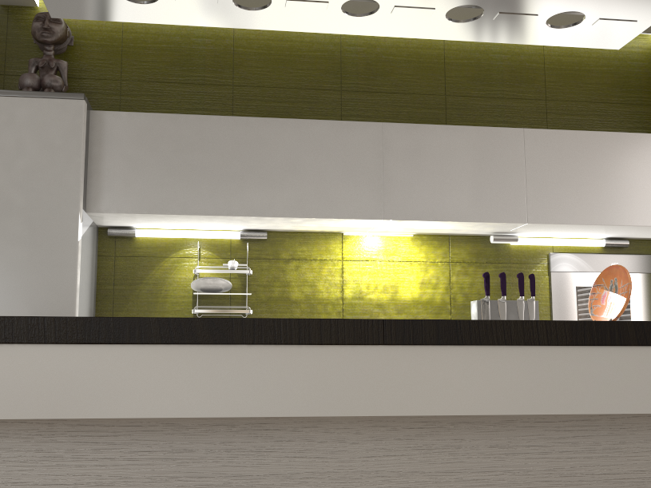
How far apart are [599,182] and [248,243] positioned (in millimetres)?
1599

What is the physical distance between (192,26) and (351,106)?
848 mm

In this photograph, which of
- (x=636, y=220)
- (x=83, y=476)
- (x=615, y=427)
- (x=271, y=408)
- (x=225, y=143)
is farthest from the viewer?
(x=636, y=220)

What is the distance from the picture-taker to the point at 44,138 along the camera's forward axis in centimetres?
273

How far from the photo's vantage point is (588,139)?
325 centimetres

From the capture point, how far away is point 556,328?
59.4 inches

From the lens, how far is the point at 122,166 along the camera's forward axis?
9.49 ft

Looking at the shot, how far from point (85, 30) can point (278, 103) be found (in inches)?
37.9

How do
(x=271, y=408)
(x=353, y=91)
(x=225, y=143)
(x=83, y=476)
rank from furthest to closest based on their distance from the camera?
(x=353, y=91) > (x=225, y=143) > (x=83, y=476) > (x=271, y=408)

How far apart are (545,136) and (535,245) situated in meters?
0.56

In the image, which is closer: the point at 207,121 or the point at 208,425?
the point at 208,425

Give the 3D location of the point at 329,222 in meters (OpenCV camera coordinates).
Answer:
(0.02, -0.09, 3.09)

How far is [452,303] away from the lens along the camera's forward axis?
338 cm

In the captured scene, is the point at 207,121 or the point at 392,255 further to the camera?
the point at 392,255

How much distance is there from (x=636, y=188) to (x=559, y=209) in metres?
0.38

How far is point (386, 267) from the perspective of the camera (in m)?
3.36

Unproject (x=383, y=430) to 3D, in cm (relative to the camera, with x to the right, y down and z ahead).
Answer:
(13, 43, 163)

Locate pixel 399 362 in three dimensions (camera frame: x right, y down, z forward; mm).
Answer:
(152, 242, 1450)

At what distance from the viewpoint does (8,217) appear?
2.66 meters

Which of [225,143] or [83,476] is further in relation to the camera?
[225,143]

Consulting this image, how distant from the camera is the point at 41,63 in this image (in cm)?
307

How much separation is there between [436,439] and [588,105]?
2.55 metres

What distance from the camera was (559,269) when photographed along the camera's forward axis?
3475mm
